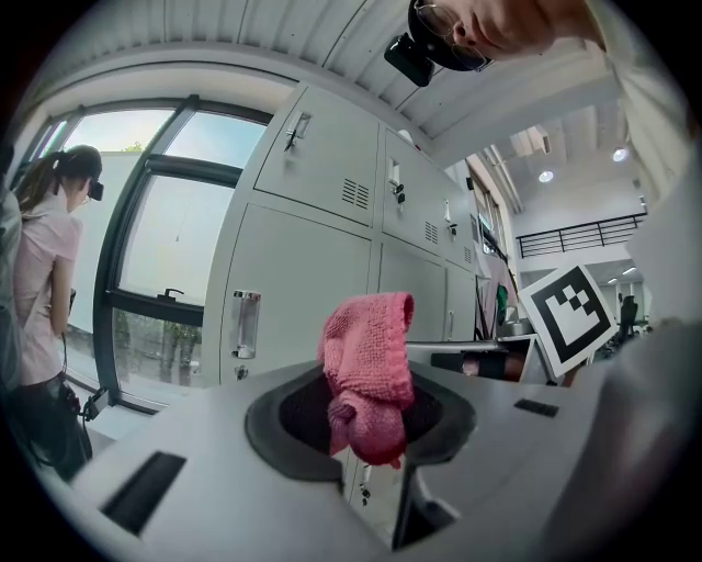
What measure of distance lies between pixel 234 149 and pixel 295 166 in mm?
1018

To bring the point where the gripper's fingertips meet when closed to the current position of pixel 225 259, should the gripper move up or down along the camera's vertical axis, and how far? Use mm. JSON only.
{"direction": "up", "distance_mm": 84}

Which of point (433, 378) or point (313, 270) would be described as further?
point (313, 270)

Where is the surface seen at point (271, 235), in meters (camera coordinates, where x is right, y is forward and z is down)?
(-0.137, 0.259, -0.074)

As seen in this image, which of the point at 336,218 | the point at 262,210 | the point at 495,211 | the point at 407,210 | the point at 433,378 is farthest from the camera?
the point at 495,211

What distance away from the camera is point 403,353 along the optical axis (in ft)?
0.24

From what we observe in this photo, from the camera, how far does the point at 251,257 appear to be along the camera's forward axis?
242mm

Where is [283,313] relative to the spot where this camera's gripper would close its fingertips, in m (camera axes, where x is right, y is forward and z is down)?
(-0.124, 0.155, 0.005)

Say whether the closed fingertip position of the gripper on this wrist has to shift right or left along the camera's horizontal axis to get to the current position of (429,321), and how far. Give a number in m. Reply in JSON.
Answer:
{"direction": "right", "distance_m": 0.225}

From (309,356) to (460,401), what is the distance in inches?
10.85

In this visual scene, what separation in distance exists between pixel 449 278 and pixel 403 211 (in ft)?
0.96

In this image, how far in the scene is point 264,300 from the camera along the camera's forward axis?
0.25 m

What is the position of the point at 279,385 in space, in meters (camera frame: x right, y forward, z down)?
(-0.036, 0.068, 0.052)

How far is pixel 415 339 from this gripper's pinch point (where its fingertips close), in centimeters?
37.7

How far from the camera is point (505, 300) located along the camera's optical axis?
3.424ft

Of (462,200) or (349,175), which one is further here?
(462,200)

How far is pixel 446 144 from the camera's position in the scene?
1214 millimetres

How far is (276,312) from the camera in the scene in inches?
10.19

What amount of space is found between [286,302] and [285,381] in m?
0.21

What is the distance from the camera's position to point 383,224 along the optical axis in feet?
1.27

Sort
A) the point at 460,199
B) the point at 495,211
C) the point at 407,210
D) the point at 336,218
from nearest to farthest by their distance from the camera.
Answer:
the point at 336,218 → the point at 407,210 → the point at 460,199 → the point at 495,211

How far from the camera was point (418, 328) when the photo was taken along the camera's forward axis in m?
0.44

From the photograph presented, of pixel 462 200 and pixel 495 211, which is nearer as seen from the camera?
pixel 462 200

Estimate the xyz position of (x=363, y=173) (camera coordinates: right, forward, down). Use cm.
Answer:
(2.8, 36.6, -25.8)

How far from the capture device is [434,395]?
0.198 ft

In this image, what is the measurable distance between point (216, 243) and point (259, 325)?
149mm

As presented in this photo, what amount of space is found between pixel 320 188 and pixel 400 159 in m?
0.32
